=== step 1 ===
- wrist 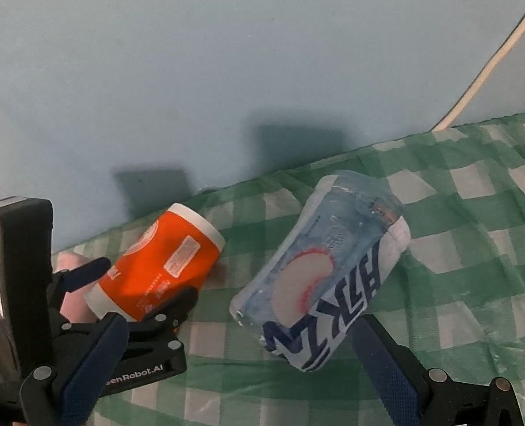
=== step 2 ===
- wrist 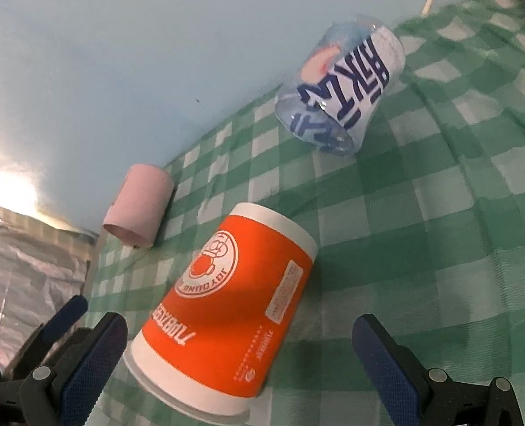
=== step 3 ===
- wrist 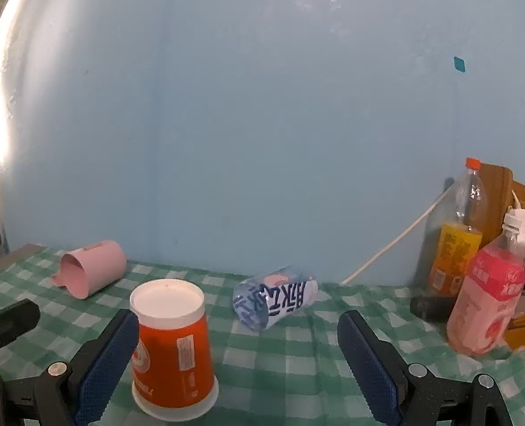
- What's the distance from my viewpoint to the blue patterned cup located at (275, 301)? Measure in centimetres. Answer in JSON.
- {"value_cm": 31.3}
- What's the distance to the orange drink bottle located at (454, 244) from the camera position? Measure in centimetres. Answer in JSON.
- {"value_cm": 38.6}
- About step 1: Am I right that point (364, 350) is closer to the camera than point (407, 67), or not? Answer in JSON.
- {"value": true}
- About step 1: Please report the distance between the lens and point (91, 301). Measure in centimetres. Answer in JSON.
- {"value_cm": 16.7}
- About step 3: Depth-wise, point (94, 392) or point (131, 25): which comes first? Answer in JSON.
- {"value": "point (94, 392)"}
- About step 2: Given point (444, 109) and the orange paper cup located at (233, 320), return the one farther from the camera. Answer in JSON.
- {"value": "point (444, 109)"}
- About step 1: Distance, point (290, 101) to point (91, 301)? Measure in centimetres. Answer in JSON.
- {"value_cm": 22.3}
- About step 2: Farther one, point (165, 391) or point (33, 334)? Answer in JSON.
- {"value": "point (33, 334)"}
